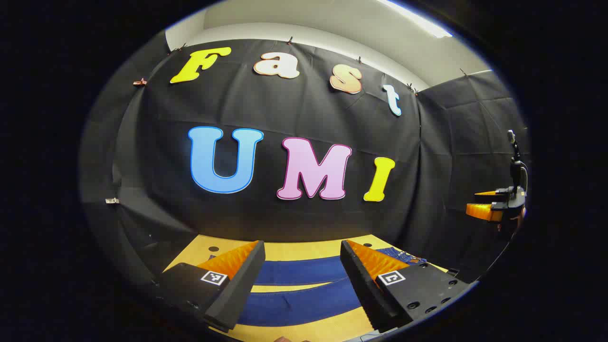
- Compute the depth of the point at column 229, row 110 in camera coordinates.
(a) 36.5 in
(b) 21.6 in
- b
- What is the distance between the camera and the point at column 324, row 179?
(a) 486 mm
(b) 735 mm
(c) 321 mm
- b
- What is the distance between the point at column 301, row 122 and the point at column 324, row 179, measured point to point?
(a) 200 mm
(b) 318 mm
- b
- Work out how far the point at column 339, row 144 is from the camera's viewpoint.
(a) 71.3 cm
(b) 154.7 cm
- a
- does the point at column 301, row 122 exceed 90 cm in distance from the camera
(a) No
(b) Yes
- a
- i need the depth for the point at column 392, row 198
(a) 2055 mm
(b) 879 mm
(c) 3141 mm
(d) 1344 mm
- b
